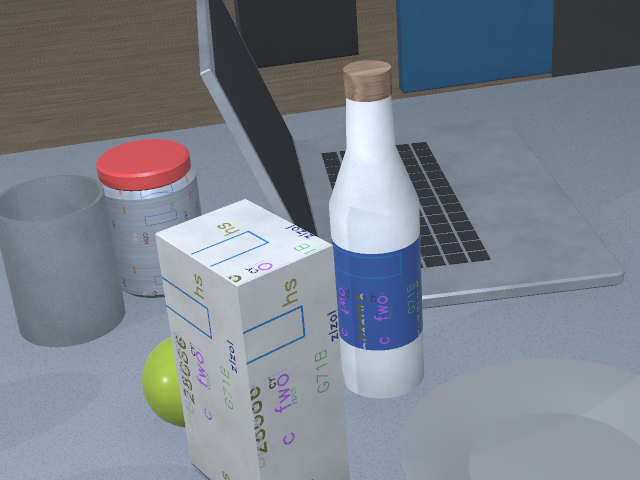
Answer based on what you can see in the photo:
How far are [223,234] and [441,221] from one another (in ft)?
1.261

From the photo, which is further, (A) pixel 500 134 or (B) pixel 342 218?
(A) pixel 500 134

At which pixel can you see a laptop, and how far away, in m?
[453, 170], 1.052 m

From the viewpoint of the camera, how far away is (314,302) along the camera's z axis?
59.2 centimetres

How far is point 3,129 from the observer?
3236 millimetres

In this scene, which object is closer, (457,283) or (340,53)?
(457,283)

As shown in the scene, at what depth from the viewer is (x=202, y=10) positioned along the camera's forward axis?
87.7 centimetres

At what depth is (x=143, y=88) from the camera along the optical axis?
3.485 m

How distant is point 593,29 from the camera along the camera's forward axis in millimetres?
2699

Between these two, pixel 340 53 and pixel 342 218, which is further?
pixel 340 53

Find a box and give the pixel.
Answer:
[256, 346]

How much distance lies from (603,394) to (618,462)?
2.42 inches

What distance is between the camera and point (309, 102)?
3259 millimetres

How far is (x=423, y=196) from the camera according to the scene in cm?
100.2

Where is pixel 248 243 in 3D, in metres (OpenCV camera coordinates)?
(-0.040, 0.002, 0.594)

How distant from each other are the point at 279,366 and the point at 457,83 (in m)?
2.791

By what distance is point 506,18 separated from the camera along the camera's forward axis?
323.0cm

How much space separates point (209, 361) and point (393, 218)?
0.156 meters

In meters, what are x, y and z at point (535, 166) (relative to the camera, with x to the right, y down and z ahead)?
(0.211, -0.072, 1.047)
